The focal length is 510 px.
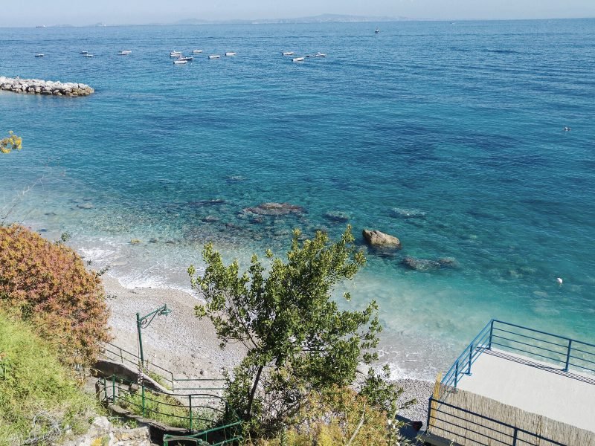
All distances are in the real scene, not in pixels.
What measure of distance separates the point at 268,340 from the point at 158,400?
280 inches

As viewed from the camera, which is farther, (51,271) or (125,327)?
(125,327)

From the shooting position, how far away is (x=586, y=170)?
49781 mm

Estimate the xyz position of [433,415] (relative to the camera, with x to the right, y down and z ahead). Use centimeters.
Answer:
(381, 539, 1437)

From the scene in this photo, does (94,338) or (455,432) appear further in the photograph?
(94,338)

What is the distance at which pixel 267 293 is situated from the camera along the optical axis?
13914 millimetres

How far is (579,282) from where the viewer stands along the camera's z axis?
107 ft

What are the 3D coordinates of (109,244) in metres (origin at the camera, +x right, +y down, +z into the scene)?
(-13.50, 1.58, 37.00)

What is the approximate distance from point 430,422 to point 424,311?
629 inches

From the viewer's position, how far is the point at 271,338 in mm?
13617

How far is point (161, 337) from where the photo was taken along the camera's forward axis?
26922mm

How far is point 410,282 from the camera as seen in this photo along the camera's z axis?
32531 millimetres

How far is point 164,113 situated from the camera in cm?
7650

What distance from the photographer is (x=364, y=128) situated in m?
66.4

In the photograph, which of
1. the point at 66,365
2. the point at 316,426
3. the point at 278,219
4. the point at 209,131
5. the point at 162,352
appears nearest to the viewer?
the point at 316,426

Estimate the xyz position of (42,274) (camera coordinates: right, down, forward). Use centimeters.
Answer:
(-815, 165, 1647)

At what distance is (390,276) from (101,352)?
1890 centimetres

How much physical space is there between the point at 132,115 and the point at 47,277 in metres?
62.6

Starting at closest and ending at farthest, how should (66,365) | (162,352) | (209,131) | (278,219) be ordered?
1. (66,365)
2. (162,352)
3. (278,219)
4. (209,131)

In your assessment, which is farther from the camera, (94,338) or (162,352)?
(162,352)

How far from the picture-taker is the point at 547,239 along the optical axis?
1485 inches

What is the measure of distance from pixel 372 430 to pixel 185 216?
32139 millimetres

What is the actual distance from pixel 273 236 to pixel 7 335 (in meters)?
25.1
